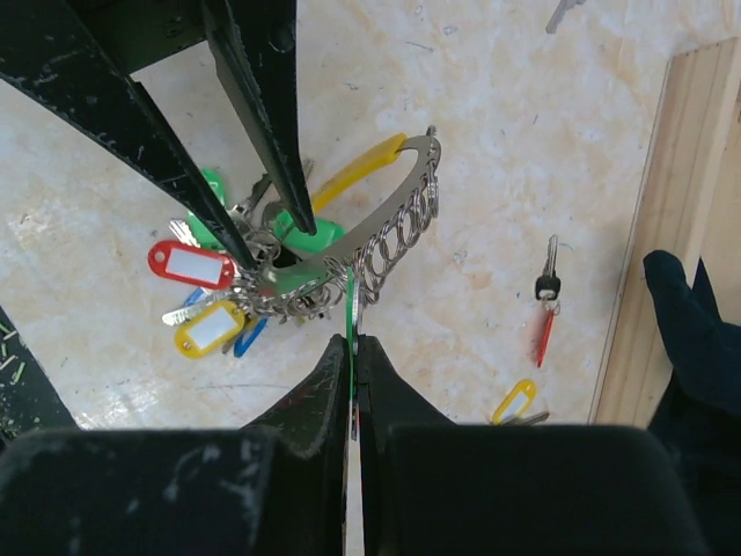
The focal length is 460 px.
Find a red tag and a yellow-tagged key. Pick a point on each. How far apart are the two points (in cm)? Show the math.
Red tag: at (176, 261), depth ≈ 26.2 cm
Yellow-tagged key: at (220, 323), depth ≈ 26.8 cm
Gap across the image ≈ 4.4 cm
Depth gap = 26.8 - 26.2 = 0.6 cm
Distance = √(gap across the image² + depth gap²) = √(4.4² + 0.6²) = 4.4 cm
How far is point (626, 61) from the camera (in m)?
0.358
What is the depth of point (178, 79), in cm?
25.1
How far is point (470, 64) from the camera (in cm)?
31.1
